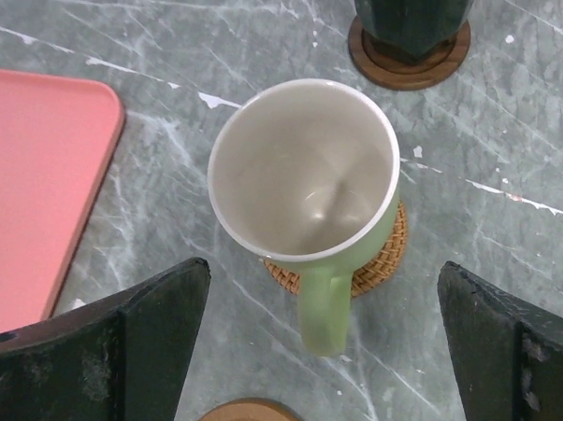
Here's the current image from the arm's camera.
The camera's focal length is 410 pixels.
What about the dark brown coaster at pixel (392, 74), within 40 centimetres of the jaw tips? yes
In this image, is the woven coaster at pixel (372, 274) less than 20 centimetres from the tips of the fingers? yes
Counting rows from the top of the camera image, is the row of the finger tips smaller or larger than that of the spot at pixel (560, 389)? smaller
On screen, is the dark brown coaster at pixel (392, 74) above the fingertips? yes
